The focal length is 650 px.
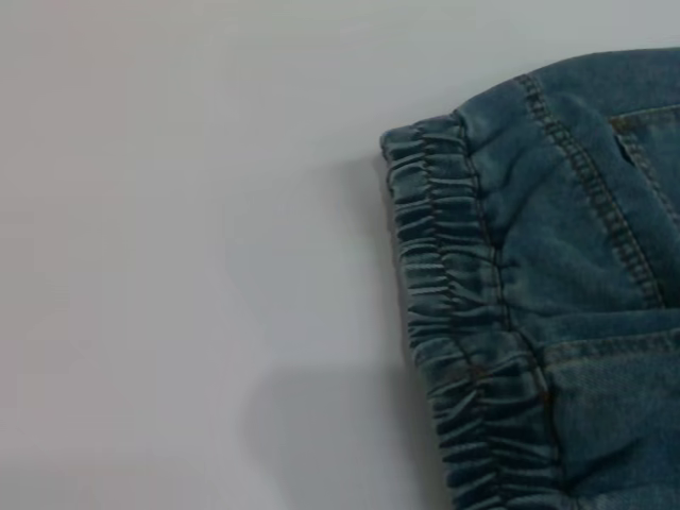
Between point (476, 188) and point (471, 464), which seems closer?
point (471, 464)

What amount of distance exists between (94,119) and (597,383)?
1.005 feet

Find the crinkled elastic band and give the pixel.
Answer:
(457, 352)

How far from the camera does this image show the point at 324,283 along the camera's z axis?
326mm

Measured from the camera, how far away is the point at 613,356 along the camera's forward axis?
0.283 meters

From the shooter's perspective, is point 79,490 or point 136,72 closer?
point 79,490

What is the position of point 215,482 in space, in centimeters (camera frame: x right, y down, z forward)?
(-4.9, 9.5, 27.4)

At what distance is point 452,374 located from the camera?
0.934 ft

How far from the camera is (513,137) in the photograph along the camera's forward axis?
356 mm

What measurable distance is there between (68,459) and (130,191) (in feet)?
0.476

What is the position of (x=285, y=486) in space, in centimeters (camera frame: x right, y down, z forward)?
(-2.0, 9.6, 27.3)

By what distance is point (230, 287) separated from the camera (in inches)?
12.78

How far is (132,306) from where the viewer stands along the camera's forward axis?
319mm

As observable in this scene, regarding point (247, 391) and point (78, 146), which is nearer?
point (247, 391)

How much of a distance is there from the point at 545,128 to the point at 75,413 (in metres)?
0.280

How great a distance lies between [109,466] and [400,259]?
6.44 inches

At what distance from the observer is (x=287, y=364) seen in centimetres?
30.2

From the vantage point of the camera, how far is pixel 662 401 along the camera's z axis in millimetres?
275
